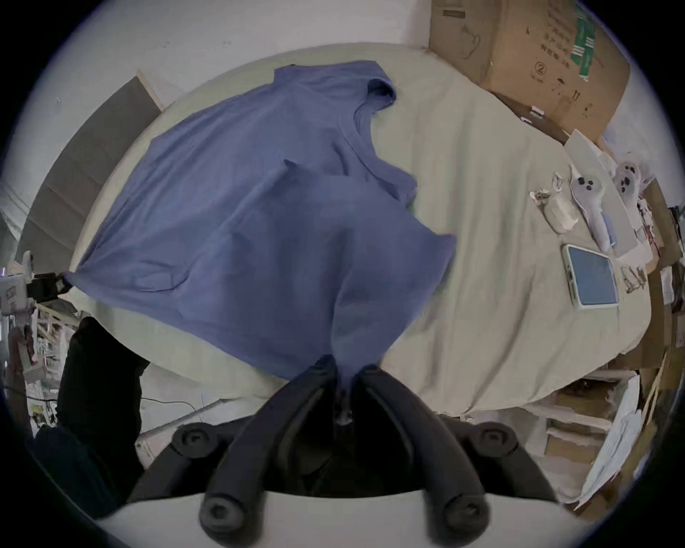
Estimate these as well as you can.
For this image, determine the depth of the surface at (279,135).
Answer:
It's about 19.6 cm away.
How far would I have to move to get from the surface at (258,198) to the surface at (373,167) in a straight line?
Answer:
Estimated: 11.3 cm.
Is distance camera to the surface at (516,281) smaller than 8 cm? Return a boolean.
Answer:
False
